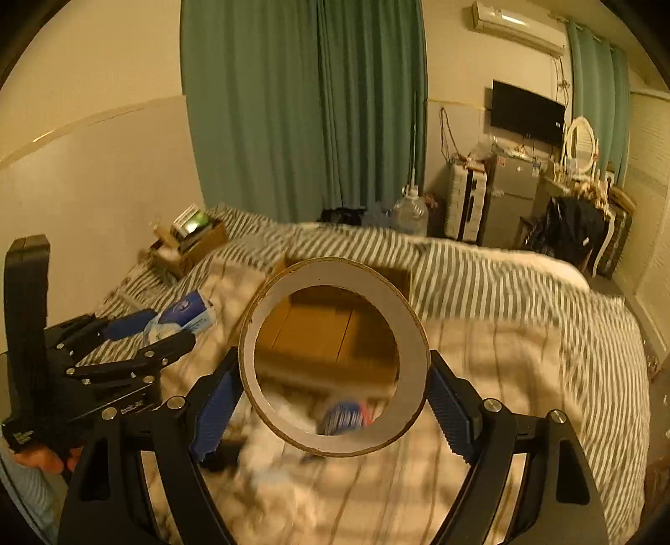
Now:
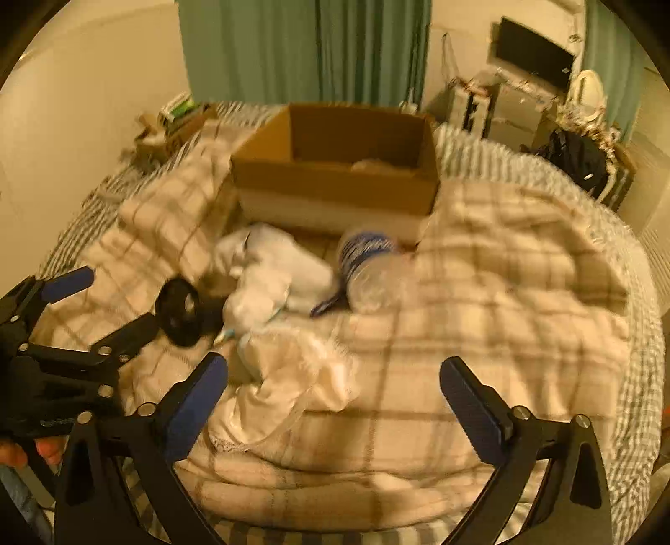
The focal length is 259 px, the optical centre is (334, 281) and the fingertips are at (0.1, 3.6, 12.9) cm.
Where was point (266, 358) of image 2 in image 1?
[267, 502]
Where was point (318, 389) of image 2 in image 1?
[299, 519]
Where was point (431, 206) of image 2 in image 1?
[397, 379]
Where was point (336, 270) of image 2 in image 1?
[320, 428]
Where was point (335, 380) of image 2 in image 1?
[309, 515]
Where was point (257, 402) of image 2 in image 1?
[261, 526]
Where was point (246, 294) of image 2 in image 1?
[253, 450]
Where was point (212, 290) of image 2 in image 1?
[230, 436]
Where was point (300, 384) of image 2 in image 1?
[286, 520]
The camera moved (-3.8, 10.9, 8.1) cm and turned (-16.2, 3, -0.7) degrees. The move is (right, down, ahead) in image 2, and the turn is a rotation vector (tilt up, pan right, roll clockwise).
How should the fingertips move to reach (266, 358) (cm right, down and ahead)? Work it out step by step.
Same point in image 1: (267, 502)
Lens distortion: too large to triangulate
Depth ~ 13.6 cm
Right of the camera ~ -3.8 cm
Down from the camera ~ 4.3 cm
Offset = (right, down, depth) - fingertips = (-3.8, 4.3, 13.6) - (0.1, 3.6, 12.9) = (-3.9, 0.7, 0.7) cm
Would closing now pinch that exact spot? maybe
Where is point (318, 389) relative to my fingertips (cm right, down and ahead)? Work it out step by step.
Same point in image 1: (299, 519)
Lens distortion: too large to triangulate
Depth ~ 13.2 cm
Right of the camera ~ -0.9 cm
Down from the camera ~ 5.9 cm
Offset = (right, down, depth) - fingertips = (-0.9, 5.9, 13.2) - (0.1, 3.6, 12.9) = (-1.0, 2.3, 0.3) cm
Would closing now pinch that exact spot? no
